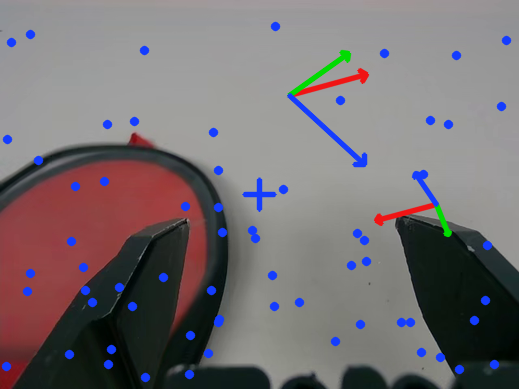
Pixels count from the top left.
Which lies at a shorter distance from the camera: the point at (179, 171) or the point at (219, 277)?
point at (219, 277)
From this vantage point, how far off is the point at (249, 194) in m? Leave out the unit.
0.199
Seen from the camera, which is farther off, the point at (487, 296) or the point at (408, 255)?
point at (408, 255)
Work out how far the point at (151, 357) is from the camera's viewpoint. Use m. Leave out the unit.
0.069
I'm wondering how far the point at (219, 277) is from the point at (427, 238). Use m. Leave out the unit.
0.108
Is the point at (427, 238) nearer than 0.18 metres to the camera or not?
Yes
